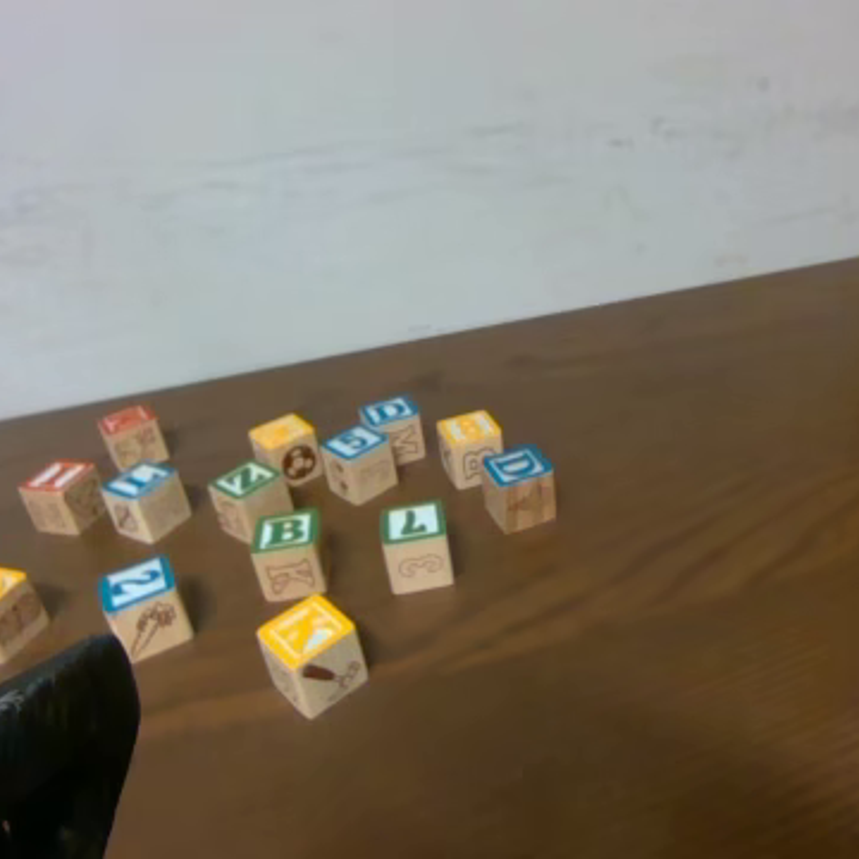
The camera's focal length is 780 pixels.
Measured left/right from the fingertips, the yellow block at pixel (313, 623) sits 8.2 centimetres left.
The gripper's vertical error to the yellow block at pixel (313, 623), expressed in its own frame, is 13.0 centimetres down.
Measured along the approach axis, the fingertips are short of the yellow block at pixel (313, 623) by 17.7 centimetres.
